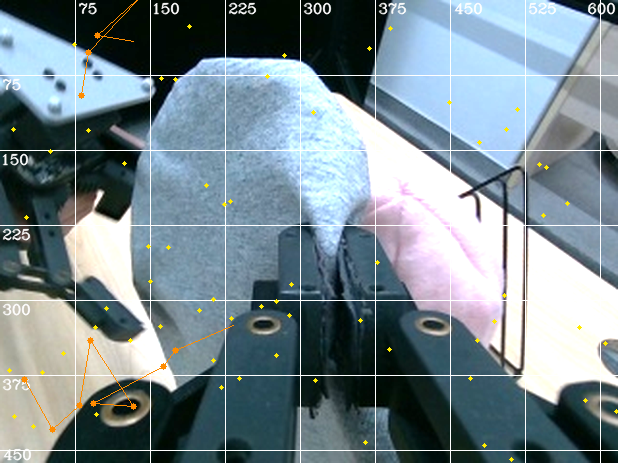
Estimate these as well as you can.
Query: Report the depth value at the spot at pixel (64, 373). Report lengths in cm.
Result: 34.7
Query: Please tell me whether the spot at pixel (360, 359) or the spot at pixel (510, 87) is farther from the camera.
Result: spot at pixel (510, 87)
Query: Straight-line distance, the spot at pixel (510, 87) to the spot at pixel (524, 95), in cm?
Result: 5.3
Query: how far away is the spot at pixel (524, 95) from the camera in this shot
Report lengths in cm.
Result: 138.9
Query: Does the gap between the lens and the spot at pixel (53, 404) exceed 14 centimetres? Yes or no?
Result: Yes
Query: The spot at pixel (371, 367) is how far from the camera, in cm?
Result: 7.9
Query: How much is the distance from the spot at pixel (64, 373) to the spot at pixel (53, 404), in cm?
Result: 2.6
